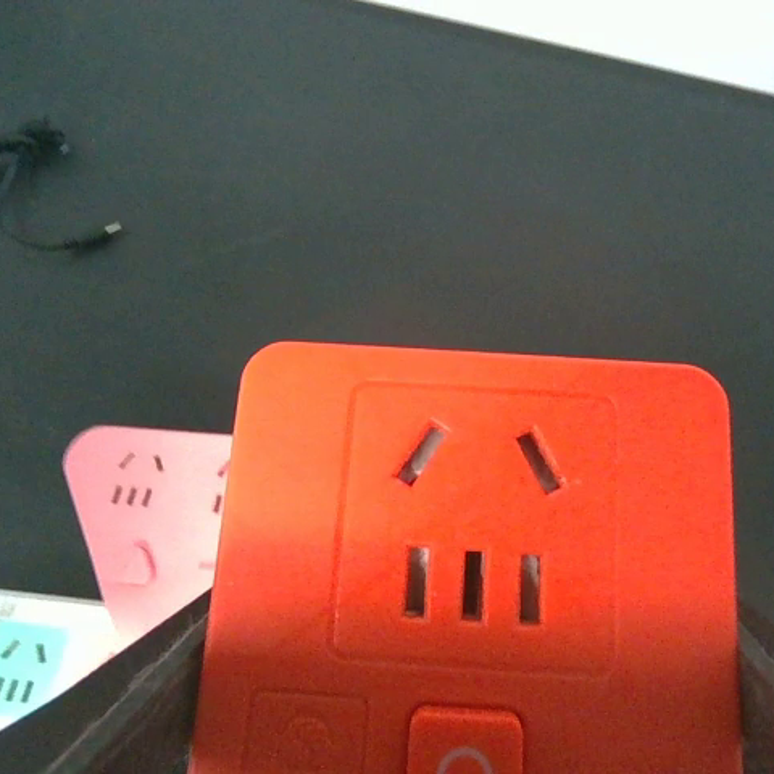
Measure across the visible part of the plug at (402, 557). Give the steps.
True size ≈ 5.7 cm
Edge pixels: (218, 557), (734, 557)
Size in the image = 734 − 218 = 516 px
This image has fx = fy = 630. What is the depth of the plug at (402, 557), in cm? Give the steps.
Distance from the camera = focal length × true size / size in the image = 630 × 5.7 / 516 = 7.0 cm
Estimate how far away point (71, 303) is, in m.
0.36
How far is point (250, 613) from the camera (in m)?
0.07
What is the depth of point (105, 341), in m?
0.35
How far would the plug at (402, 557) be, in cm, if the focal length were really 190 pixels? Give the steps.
Distance from the camera = focal length × true size / size in the image = 190 × 5.7 / 516 = 2.1 cm
